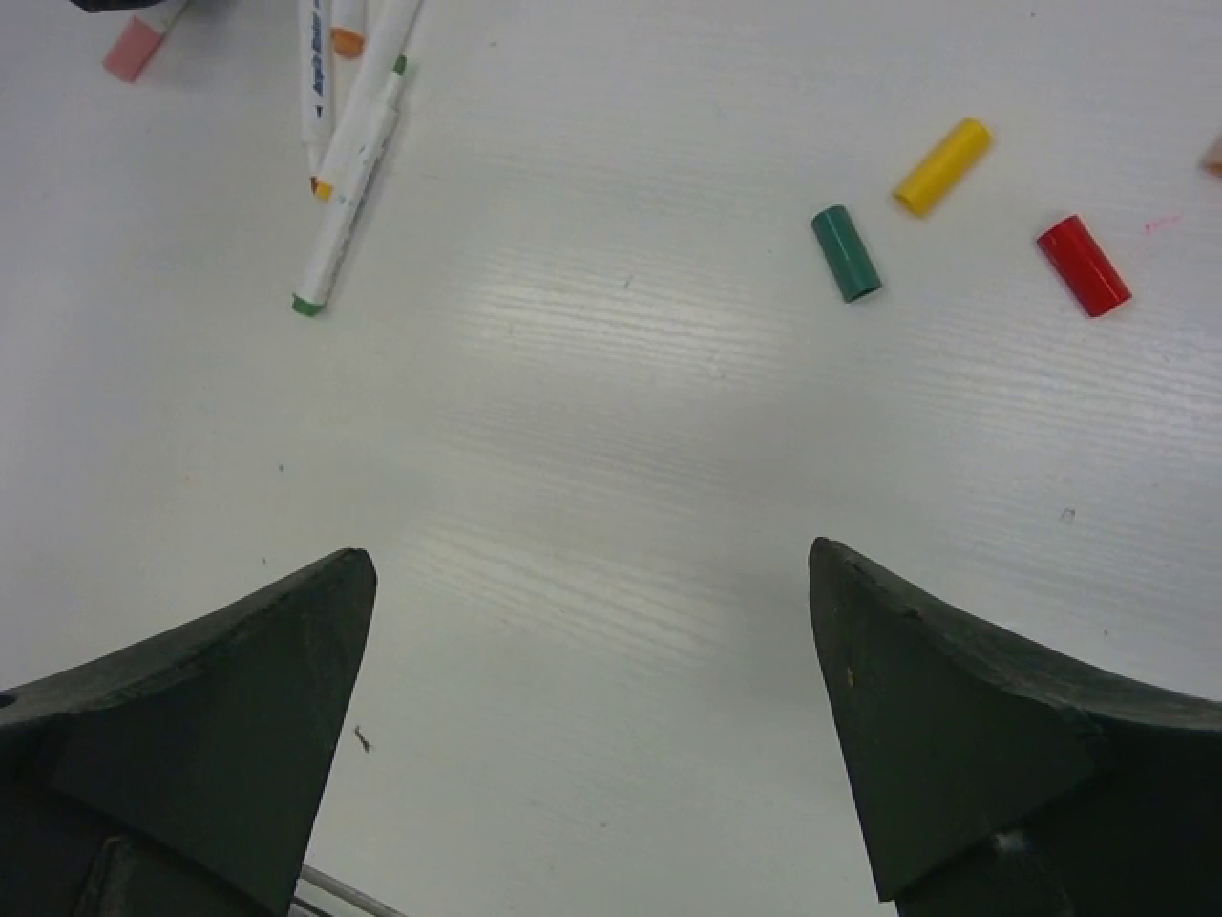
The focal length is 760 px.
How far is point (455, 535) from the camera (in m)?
0.304
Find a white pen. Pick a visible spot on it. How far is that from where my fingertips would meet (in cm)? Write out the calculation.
Where the fingertips would meet: pixel (588, 561), depth: about 14.9 cm
White pen: pixel (329, 253), depth: about 31.0 cm
Forward = object depth - fingertip depth = 31.0 - 14.9 = 16.1 cm
Right of the fingertips: about -11.3 cm
Down from the fingertips: about -10.6 cm
Total distance = sqrt(forward^2 + right^2 + down^2) = sqrt(16.1^2 + (-11.3)^2 + (-10.6)^2) = 22.3 cm
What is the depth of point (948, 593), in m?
0.241
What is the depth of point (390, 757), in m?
0.321
